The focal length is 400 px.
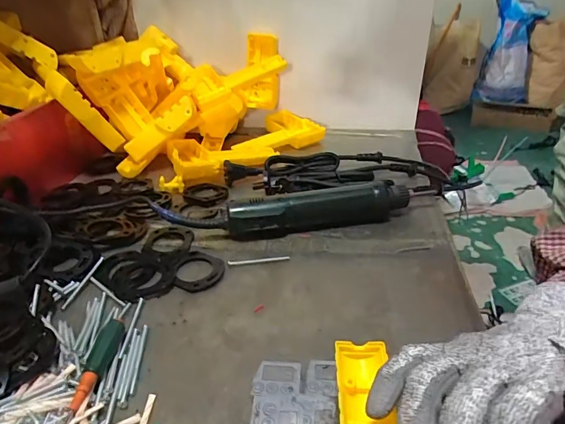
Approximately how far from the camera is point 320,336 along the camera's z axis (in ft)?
1.083

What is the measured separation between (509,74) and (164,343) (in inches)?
109.32

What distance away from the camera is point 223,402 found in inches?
11.24

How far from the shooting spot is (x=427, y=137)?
1.277 meters

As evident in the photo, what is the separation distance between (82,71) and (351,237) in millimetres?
429

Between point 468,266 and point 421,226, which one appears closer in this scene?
point 421,226

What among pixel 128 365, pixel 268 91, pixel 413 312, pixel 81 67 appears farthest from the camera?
pixel 268 91

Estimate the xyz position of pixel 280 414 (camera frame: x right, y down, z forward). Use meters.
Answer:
(-0.002, 0.136, 0.271)

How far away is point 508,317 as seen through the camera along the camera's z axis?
128.1cm

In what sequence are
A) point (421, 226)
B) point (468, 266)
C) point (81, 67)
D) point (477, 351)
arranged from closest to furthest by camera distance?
point (477, 351) → point (421, 226) → point (81, 67) → point (468, 266)

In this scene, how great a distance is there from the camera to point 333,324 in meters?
0.339

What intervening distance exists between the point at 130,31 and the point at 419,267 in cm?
62.5

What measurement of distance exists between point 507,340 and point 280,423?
0.151 meters

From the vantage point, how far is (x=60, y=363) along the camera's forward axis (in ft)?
0.986

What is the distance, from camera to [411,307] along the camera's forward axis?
13.81 inches

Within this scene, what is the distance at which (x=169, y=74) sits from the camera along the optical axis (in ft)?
2.272

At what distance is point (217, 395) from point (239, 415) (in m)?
0.023

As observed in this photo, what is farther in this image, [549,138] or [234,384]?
[549,138]

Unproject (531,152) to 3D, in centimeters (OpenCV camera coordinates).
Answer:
(130.0, -31.1, 210.5)

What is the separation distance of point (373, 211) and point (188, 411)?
0.942 feet

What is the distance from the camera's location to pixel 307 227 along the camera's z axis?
1.501 feet

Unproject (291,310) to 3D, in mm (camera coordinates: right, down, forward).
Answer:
(8, 86, 352)

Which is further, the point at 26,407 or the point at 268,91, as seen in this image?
the point at 268,91
